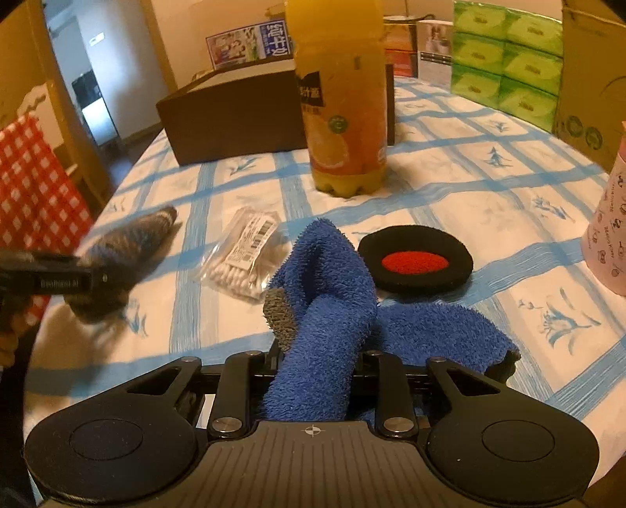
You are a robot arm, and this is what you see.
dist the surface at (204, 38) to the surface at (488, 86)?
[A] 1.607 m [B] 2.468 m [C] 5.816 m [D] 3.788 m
A
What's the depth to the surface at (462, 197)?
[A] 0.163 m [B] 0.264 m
B
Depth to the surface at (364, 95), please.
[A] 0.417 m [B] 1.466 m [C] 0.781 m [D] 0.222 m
D
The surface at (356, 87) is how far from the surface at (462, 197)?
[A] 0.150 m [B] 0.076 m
A
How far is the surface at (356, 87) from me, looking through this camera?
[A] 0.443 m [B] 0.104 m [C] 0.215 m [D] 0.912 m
C
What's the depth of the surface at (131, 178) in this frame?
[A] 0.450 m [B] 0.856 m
A
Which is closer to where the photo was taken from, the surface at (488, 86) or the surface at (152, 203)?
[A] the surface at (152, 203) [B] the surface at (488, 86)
A
